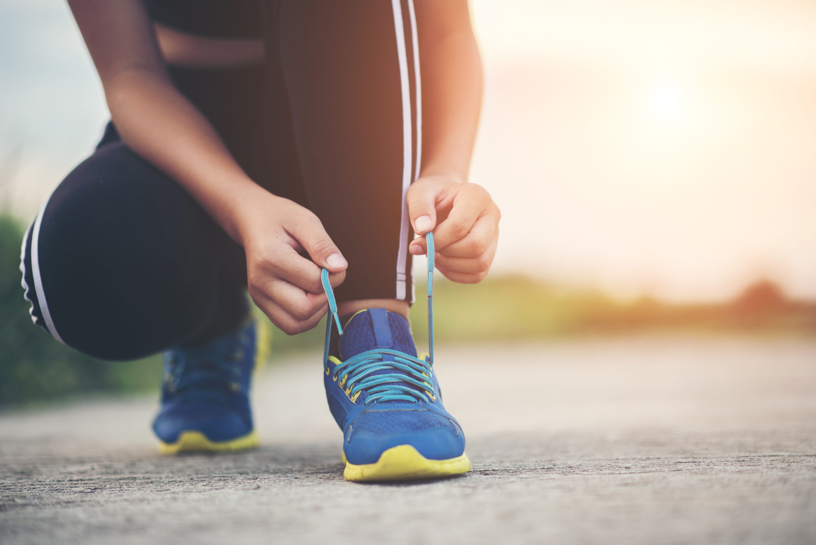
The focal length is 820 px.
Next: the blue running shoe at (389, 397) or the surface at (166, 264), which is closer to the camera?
blue running shoe at (389, 397)
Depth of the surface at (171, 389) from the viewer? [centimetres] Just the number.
89.2
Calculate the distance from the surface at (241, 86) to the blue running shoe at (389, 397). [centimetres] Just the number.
42.5
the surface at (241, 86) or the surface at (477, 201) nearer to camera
surface at (477, 201)
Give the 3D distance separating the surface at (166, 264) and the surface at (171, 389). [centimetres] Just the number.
21.0
